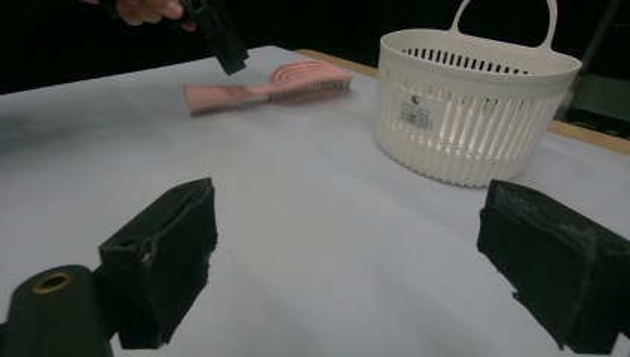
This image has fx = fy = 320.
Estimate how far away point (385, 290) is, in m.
0.194
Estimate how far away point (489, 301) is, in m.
0.189
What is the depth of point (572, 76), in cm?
23.5
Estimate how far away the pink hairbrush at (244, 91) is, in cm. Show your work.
Physical size ≈ 21.2 cm
Endpoints: (186, 103), (345, 72)
Size in the image = sqrt((345 - 186)^2 + (103 - 72)^2) = 162 px
Depth = focal length * physical size / size in the image = 320 * 21.2 / 162 = 41.9 cm
